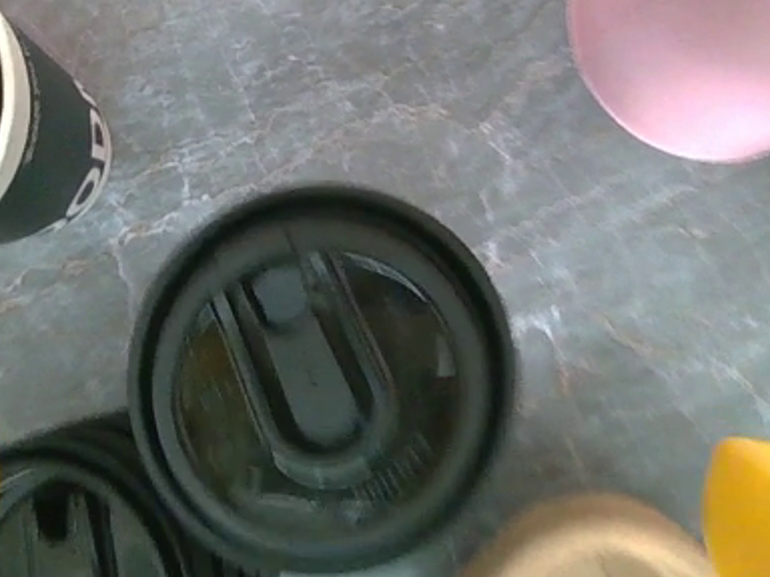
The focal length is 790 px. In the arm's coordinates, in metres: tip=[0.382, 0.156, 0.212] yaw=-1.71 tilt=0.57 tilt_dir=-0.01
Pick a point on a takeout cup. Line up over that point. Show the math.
Takeout cup: at (325, 375)
Where the gripper would land: (379, 387)
Offset right in the picture ≈ -0.011 m
Offset up in the picture ≈ 0.002 m
Picture right, in the arm's axes = (cos(yaw), sin(yaw)) = (cos(-1.71), sin(-1.71)) = (-0.139, -0.990)
Picture up, in the arm's axes = (-sin(yaw), cos(yaw)) = (0.990, -0.139)
Move = offset right × picture right + offset up × picture up = -0.011 × (-0.139, -0.990) + 0.002 × (0.990, -0.139) = (0.004, 0.011) m
Goal = tip + move = (0.382, 0.156) + (0.004, 0.011) = (0.386, 0.167) m
Distance to move = √(0.004² + 0.011²) = 0.012 m
Lined up before the move (within 0.02 m)? 0.012 < 0.02, so yes
